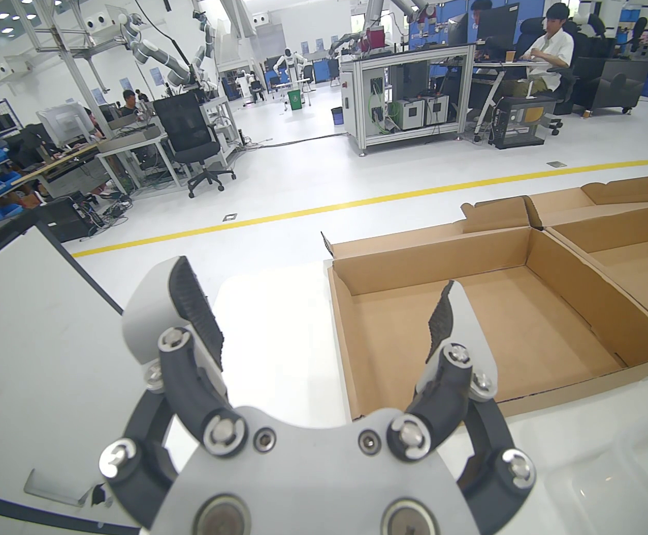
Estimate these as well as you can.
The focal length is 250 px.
Q: What's the straight distance from the spot at pixel <537, 336> over to the spot at pixel <258, 111> (m)?
A: 6.4 meters
Q: What's the depth of the spot at pixel <84, 473> in this frame (m)?
A: 0.3 meters
Q: Tell me the distance from the viewpoint to the spot at pixel <108, 272>. Report lengths in m.
A: 1.9 meters
Q: Depth estimate for the spot at pixel <536, 155>, please. Report lengths in m.
A: 2.3 meters
Q: Could you tell me how far apart the spot at pixel <536, 155> and the spot at pixel <286, 380> really are (m)?
A: 3.1 meters
Q: What depth does the camera see the spot at pixel <537, 336> at (m)?
A: 0.3 meters
Q: depth from camera for the spot at pixel <286, 380>
Report lengths in m.
A: 0.3 meters
